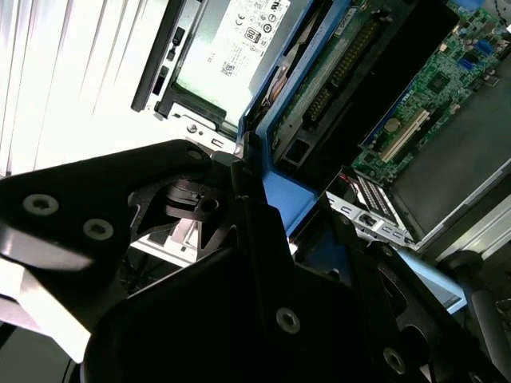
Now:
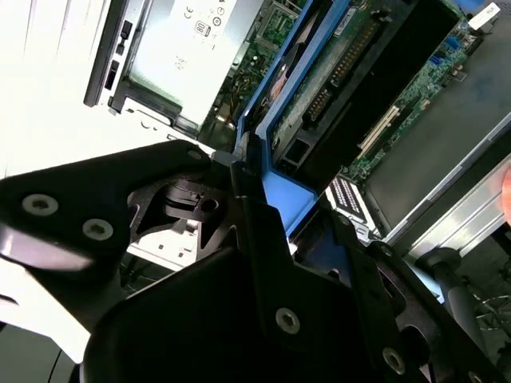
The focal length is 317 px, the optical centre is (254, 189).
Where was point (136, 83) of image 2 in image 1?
[183, 88]
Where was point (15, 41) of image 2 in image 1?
[50, 46]
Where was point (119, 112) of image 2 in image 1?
[165, 116]
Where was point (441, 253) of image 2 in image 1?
[463, 256]
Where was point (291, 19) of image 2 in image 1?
hidden
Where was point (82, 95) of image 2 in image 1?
[130, 100]
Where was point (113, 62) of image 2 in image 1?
[163, 68]
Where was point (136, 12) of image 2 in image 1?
[189, 19]
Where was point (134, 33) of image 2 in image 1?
[186, 40]
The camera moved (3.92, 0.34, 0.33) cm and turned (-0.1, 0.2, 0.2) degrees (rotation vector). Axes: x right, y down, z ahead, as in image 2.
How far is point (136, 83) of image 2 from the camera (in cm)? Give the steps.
In image 1: (183, 88)
Lens distortion: small
Corrected for the turn = (183, 88) rotated by (0.1, -0.2, -0.2) degrees = (181, 88)
Disparity in x = 181 - 136 = 45 px
Pixels from centre = 181 - 254 = -73 px
Depth = (focal length · move right - pixels from centre · move ahead) / disparity = (317 · 3.92 - (-73) · 0.33) / 45 = (1242.64 - (-24.09)) / 45 = 1266.73 / 45 = 28.1 cm
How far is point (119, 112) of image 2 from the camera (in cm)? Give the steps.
In image 1: (165, 116)
Lens distortion: small
Corrected for the turn = (165, 116) rotated by (0.1, -0.2, -0.2) degrees = (164, 116)
Disparity in x = 164 - 119 = 45 px
Pixels from centre = 164 - 254 = -90 px
Depth = (focal length · move right - pixels from centre · move ahead) / disparity = (317 · 3.92 - (-90) · 0.33) / 45 = (1242.64 - (-29.7)) / 45 = 1272.34 / 45 = 28.3 cm
